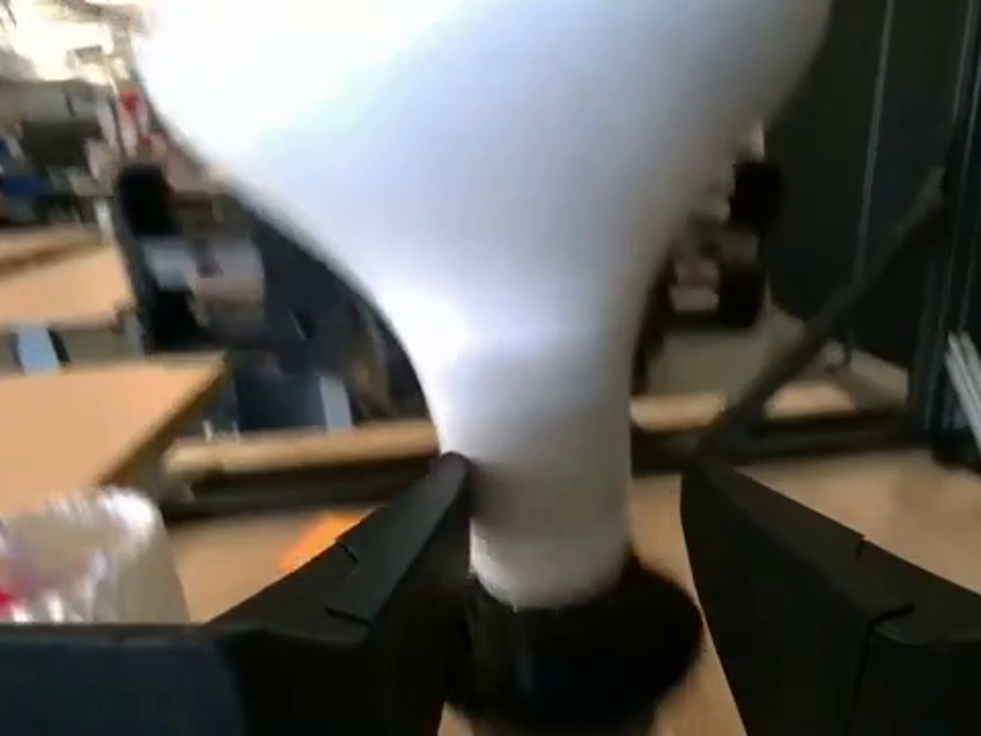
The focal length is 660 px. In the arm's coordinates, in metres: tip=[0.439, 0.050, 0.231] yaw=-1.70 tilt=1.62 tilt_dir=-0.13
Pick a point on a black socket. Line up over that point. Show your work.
Black socket: pixel (575, 632)
Going straight down, the gripper lands at: (589, 490)
Gap right in the image ≈ -0.003 m
Gap up in the image ≈ 0.003 m
Image right, in the arm's axes = (cos(yaw), sin(yaw)) = (cos(-1.70), sin(-1.70)) = (-0.129, -0.992)
Image up, in the arm's axes = (-sin(yaw), cos(yaw)) = (0.992, -0.129)
Move = gap right × image right + gap up × image up = -0.003 × (-0.129, -0.992) + 0.003 × (0.992, -0.129) = (0.003, 0.003) m
Target = tip + move = (0.439, 0.050) + (0.003, 0.003) = (0.442, 0.053) m
Length of the move = √(0.003² + 0.003²) = 0.004 m
Lined up to begin with (within 0.02 m)? 0.004 < 0.02, so yes
